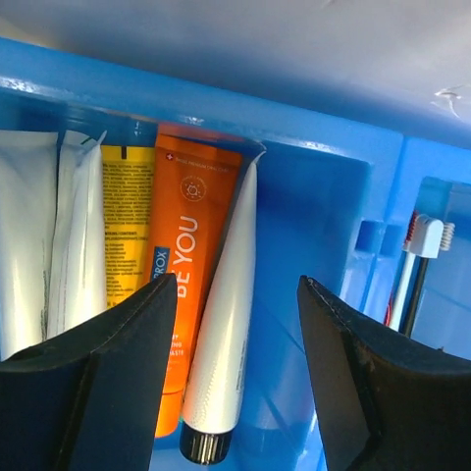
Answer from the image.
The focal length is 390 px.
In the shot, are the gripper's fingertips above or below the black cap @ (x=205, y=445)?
above
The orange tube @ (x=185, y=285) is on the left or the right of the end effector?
left
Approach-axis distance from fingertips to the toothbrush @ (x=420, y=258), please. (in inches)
approx. 3.3 inches
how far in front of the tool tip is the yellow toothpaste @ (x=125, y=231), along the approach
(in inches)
approx. 1.8 inches
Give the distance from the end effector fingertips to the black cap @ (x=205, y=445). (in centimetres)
approx. 9.7 centimetres
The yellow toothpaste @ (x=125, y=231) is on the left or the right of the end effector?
left
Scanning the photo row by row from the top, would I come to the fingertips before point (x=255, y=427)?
yes
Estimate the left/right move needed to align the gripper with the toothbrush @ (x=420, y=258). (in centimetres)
right by 13.0 centimetres
